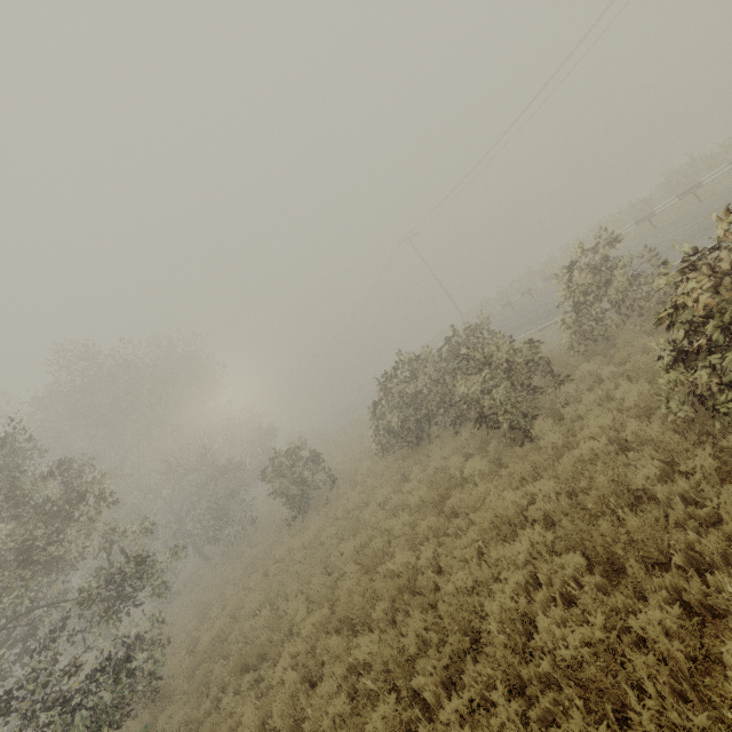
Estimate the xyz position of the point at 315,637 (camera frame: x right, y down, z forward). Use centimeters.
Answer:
(-116, 617, 831)

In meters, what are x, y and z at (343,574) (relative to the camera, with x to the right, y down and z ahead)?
(-0.63, 5.90, 10.34)

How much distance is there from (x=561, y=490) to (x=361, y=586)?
5148 millimetres

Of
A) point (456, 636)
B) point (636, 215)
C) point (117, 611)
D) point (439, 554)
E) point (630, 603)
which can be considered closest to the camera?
point (630, 603)

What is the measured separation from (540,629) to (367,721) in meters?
2.84

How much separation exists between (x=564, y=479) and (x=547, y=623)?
2970 millimetres

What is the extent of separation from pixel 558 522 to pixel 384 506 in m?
7.14

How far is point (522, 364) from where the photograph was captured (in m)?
9.93

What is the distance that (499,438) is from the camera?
10.1 metres

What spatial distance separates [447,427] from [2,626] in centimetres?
1384

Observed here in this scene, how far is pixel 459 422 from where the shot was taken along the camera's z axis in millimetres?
12234

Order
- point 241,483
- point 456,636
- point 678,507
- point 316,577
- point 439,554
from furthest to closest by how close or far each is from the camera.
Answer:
point 241,483
point 316,577
point 439,554
point 456,636
point 678,507

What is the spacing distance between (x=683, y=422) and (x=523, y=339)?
44.2 ft

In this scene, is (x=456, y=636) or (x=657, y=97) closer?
(x=456, y=636)

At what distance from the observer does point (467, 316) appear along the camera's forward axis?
34531 mm

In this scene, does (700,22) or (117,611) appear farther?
(700,22)

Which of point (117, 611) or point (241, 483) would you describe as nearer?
point (117, 611)

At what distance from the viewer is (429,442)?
14.5 m

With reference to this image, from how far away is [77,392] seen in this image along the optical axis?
74.5ft

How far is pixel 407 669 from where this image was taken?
5656 millimetres

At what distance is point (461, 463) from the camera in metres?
10.5

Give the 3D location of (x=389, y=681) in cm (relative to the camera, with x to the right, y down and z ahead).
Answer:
(35, 473, 550)
